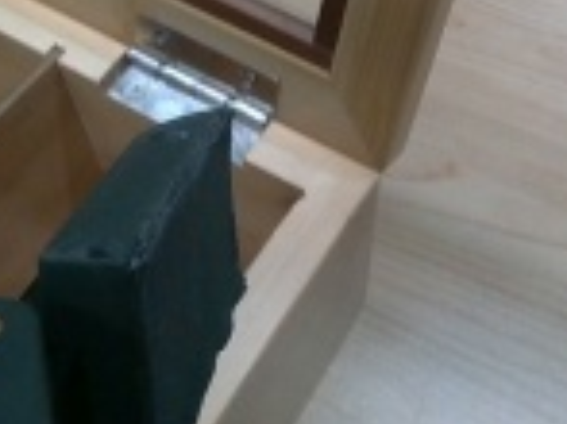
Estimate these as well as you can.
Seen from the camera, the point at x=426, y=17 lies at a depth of 15.7 cm.
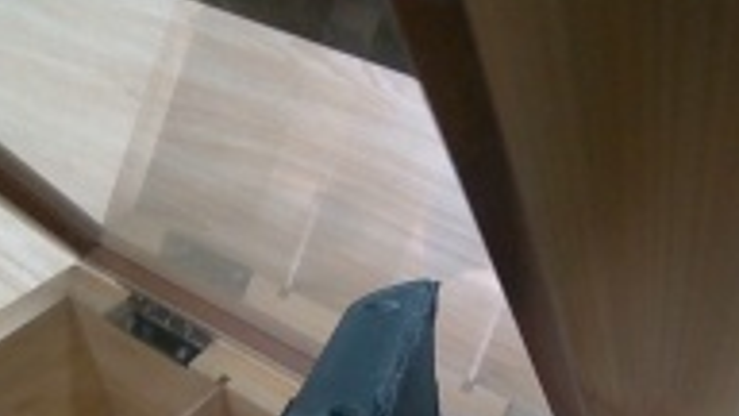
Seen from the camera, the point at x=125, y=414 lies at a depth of 33.0 cm.
